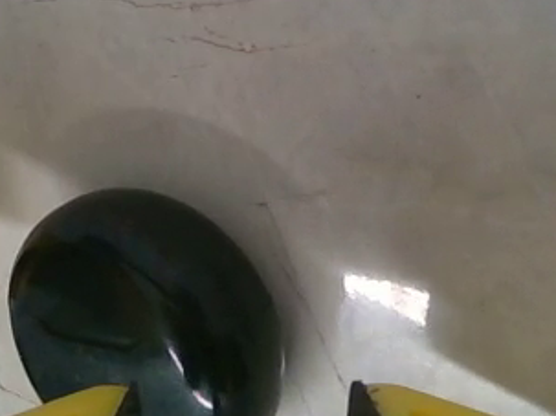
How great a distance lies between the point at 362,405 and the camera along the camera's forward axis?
0.281 feet

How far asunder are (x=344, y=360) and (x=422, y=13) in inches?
2.12

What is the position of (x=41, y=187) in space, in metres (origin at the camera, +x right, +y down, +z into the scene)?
(-0.045, -0.004, 0.134)

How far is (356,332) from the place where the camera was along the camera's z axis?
0.361 ft

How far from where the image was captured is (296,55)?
0.322 ft

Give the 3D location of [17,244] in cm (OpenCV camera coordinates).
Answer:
(-5.3, 0.7, 14.3)

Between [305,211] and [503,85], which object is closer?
[503,85]

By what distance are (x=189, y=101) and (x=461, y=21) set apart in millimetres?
43

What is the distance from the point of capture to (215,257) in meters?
0.104

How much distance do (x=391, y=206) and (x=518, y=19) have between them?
0.030 metres

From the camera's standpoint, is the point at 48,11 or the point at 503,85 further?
the point at 48,11

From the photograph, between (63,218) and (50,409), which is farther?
(63,218)

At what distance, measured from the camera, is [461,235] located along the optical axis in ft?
0.316

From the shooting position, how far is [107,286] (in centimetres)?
10.5

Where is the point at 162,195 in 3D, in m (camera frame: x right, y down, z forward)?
(-0.018, -0.002, 0.112)

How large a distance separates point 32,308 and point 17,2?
0.052 m

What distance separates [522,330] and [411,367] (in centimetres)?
1.8

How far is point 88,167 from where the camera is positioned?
0.413 ft

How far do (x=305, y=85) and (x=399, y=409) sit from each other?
4.4cm

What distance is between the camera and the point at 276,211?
109 millimetres

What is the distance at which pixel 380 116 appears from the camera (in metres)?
0.096

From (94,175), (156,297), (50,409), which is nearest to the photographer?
(50,409)

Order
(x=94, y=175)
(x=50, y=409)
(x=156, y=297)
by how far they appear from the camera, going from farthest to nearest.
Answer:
(x=94, y=175) → (x=156, y=297) → (x=50, y=409)
